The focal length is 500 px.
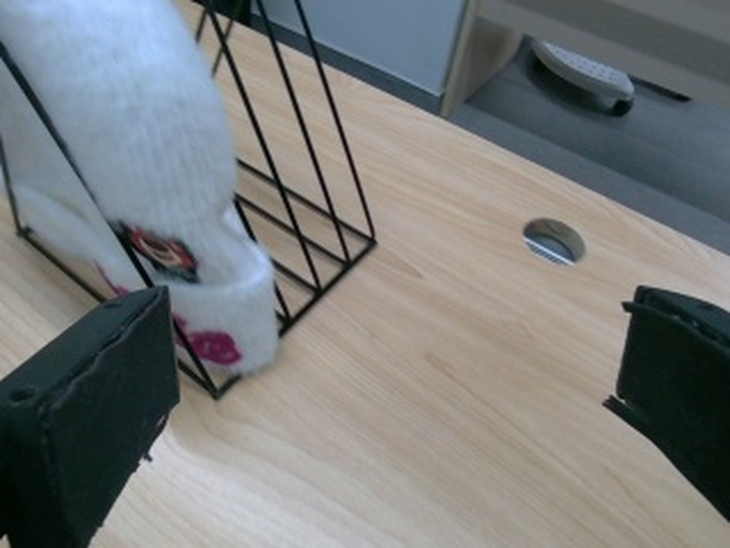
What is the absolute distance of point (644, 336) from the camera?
0.08 meters

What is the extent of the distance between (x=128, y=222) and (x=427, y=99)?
138.7 cm

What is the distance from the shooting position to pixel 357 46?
1501 millimetres

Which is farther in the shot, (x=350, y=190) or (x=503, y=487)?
(x=350, y=190)

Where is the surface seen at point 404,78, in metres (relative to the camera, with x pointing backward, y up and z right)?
(-1.479, 0.582, 0.119)

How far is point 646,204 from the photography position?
136.7cm

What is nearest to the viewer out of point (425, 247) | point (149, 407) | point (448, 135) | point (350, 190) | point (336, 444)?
point (149, 407)

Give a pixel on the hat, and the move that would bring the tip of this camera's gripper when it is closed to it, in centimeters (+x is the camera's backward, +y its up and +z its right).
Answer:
(122, 103), offset (-7.1, 7.0, -9.8)

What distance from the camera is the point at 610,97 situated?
1596 millimetres

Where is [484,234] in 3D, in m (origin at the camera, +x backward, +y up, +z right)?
(-0.384, 0.031, 0.092)

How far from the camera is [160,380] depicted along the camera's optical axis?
82mm

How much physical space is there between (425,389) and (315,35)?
1.52 metres

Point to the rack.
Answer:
[313, 138]

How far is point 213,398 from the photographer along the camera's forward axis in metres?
0.27

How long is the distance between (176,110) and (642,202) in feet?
4.76

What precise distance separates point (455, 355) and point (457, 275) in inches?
2.61

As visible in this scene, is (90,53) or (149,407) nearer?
(149,407)

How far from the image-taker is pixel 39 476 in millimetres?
56

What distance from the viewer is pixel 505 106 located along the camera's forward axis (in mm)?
1601
